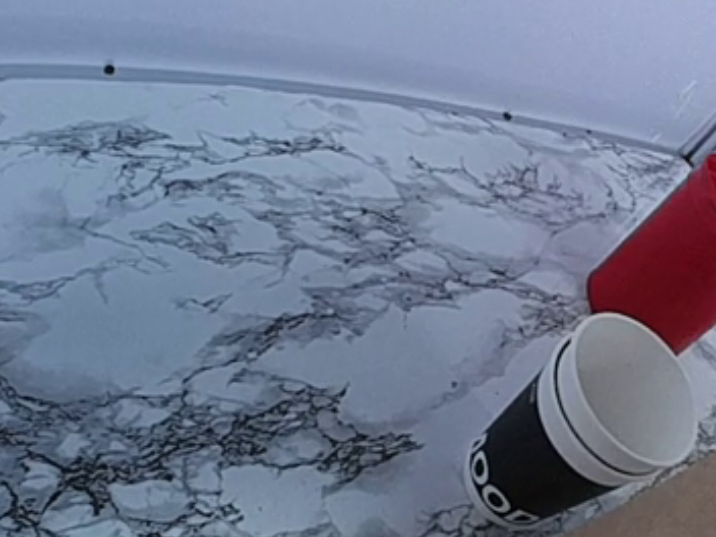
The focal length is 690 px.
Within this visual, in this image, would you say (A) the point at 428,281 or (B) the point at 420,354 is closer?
(B) the point at 420,354

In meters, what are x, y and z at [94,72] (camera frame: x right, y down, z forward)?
(-0.209, -0.162, 0.514)

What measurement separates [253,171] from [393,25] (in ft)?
0.684

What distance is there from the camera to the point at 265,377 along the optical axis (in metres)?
0.390

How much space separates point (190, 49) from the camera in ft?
1.787

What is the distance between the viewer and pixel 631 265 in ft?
1.716

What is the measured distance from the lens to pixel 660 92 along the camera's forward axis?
2.520ft

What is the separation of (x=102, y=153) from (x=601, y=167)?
515mm

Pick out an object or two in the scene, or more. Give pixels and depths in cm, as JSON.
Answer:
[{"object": "red cup", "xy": [688, 257], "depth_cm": 47.3}, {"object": "black paper cup", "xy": [546, 450], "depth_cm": 32.7}]

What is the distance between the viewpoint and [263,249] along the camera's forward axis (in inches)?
17.69

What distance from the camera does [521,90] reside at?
0.703 metres

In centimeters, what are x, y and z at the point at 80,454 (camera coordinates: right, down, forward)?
(-13.9, 9.3, 31.6)

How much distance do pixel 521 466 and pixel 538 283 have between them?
225 millimetres

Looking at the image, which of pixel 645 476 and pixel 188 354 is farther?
pixel 188 354

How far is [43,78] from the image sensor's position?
473mm

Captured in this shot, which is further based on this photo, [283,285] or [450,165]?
[450,165]

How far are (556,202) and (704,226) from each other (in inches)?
7.31

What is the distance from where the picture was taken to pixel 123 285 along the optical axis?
0.388 m
